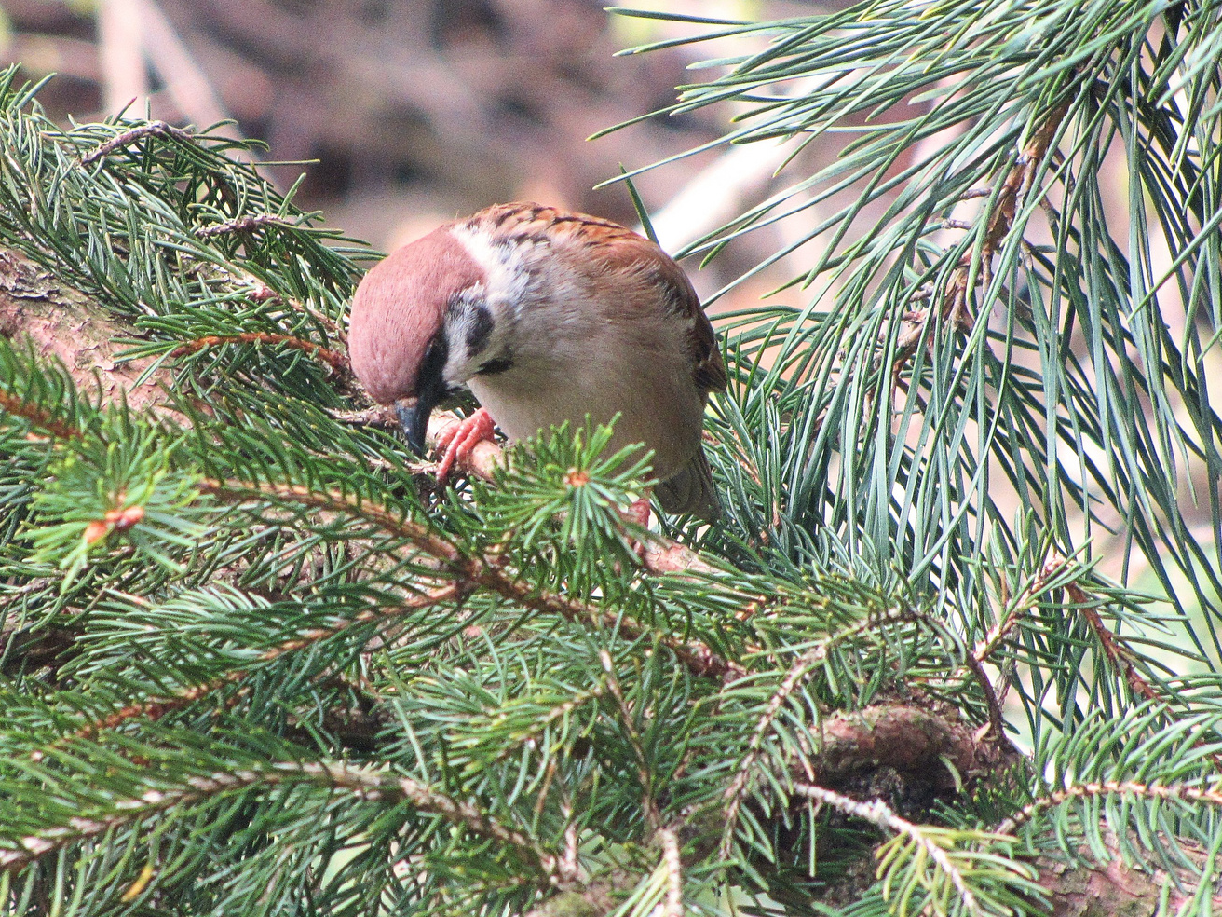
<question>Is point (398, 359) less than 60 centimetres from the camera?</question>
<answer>Yes.</answer>
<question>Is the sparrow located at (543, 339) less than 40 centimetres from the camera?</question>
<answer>Yes.</answer>
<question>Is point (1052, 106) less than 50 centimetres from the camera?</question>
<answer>Yes.</answer>
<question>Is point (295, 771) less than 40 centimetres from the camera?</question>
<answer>Yes.</answer>
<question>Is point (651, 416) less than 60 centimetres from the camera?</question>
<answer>Yes.</answer>
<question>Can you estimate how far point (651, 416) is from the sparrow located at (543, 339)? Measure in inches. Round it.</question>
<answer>1</answer>
